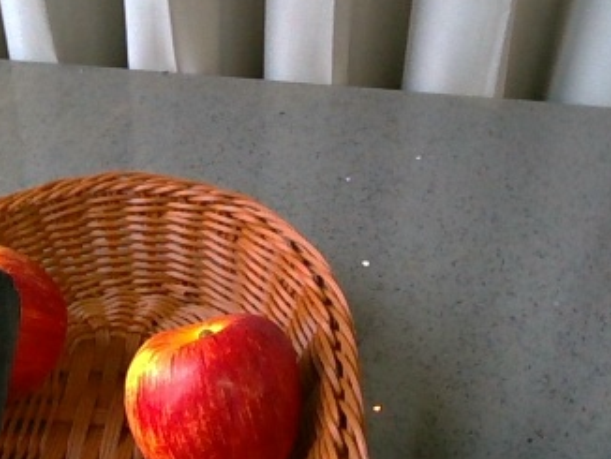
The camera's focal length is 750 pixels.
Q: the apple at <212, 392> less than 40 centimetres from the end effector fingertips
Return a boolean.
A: true
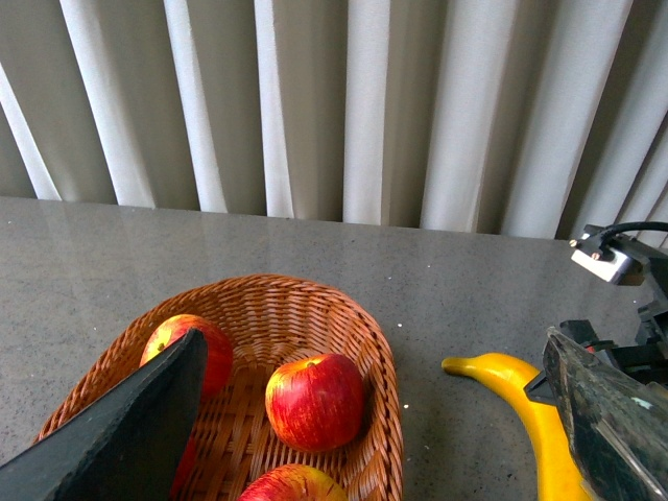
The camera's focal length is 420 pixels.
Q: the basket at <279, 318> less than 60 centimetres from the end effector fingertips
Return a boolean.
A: true
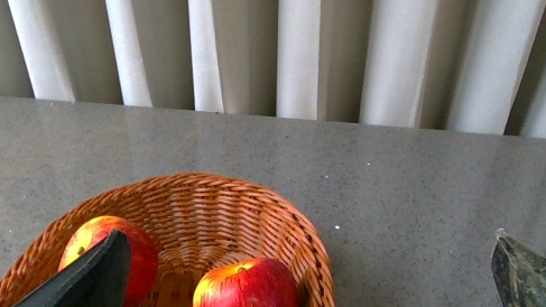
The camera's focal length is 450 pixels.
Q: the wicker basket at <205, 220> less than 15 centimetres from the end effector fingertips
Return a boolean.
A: false
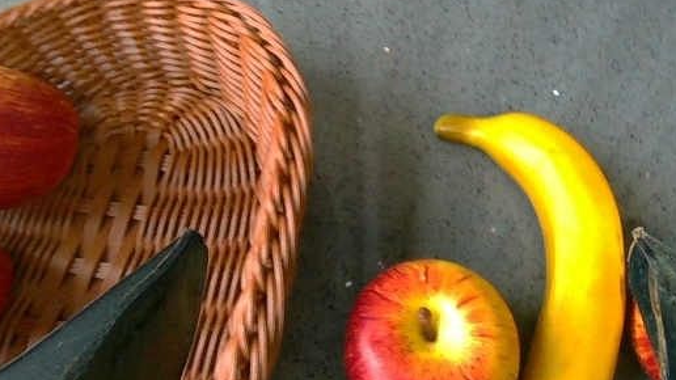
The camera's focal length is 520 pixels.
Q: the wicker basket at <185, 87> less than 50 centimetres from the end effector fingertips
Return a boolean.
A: true
